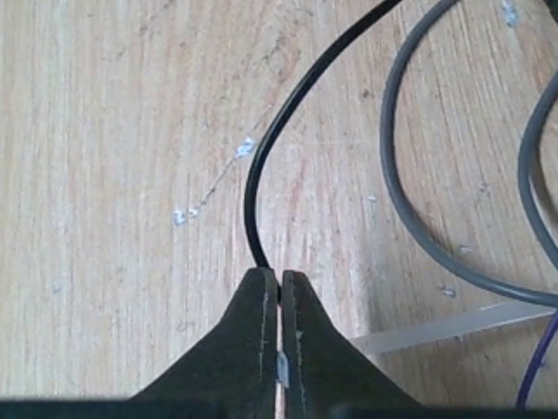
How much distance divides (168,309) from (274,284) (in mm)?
76

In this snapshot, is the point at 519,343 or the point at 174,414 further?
the point at 519,343

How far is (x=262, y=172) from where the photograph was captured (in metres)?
0.199

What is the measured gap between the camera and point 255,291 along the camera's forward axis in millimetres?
127

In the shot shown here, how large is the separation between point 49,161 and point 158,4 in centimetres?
6.7

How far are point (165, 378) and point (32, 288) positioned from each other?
6.15 inches

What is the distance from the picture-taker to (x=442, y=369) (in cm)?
16.0

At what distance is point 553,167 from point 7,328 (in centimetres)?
17.8

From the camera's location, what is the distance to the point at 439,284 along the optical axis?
0.544 ft

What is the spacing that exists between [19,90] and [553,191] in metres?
0.197

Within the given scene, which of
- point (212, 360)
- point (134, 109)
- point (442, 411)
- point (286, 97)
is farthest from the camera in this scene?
point (134, 109)

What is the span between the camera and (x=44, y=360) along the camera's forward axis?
0.716 ft

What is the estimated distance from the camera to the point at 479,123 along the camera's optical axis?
172 mm

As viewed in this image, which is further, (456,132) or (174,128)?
(174,128)

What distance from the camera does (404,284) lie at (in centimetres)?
17.0

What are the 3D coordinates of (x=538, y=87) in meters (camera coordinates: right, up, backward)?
(0.065, 0.031, -0.167)

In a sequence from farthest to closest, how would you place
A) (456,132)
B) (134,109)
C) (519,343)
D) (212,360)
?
1. (134,109)
2. (456,132)
3. (519,343)
4. (212,360)

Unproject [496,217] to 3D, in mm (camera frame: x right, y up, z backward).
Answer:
(53, -2, -163)

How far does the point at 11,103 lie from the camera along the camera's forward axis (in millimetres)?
261

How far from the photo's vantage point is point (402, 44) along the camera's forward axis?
0.187 metres

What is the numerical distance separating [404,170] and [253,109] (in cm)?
5.3

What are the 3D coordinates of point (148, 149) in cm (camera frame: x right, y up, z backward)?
(-4.2, 1.9, -22.2)
